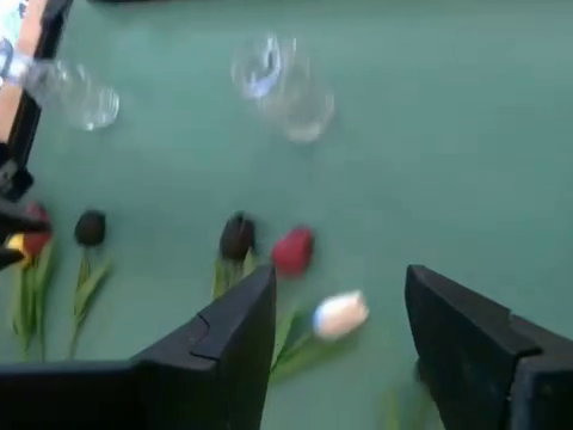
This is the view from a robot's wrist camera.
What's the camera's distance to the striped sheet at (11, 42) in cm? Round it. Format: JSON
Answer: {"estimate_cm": null}
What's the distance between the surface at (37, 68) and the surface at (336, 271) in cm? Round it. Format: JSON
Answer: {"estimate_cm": 42}
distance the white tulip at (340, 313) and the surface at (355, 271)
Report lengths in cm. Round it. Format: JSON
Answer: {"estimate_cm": 4}
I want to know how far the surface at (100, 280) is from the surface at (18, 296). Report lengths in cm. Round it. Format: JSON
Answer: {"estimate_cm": 13}
